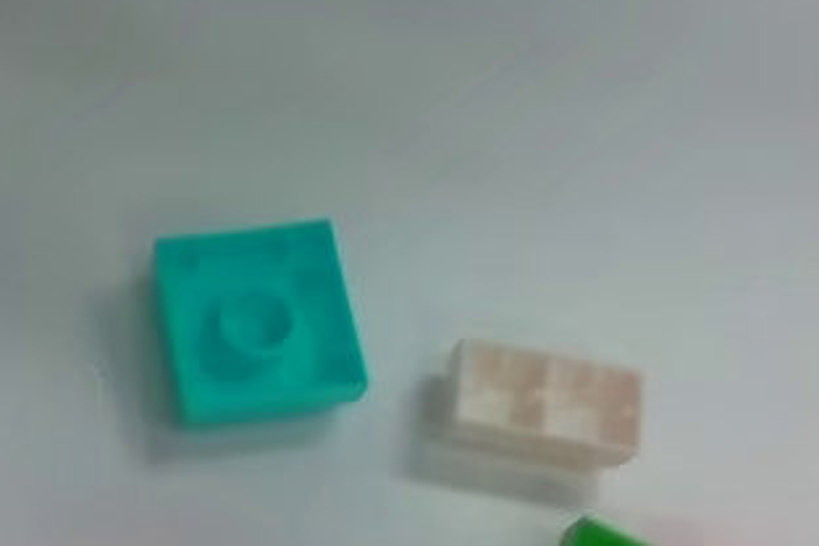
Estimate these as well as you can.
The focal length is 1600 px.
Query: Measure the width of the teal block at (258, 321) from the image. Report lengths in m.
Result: 0.033 meters
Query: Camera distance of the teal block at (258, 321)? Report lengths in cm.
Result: 27.1 centimeters
